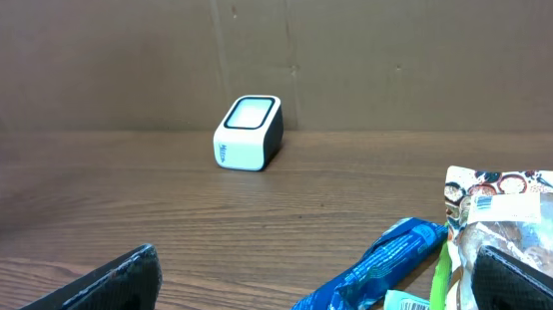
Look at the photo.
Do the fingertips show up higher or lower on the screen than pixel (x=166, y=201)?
Lower.
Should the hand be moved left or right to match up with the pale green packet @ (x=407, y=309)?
right
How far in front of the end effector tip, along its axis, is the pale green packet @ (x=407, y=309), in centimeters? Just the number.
10.9
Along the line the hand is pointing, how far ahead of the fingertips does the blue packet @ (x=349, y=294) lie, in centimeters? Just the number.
11.2
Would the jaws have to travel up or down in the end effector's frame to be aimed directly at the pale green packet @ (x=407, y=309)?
down
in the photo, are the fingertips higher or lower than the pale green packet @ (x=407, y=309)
Higher.
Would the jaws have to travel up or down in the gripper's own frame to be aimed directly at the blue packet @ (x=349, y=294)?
down
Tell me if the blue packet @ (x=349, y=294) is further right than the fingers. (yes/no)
Yes.
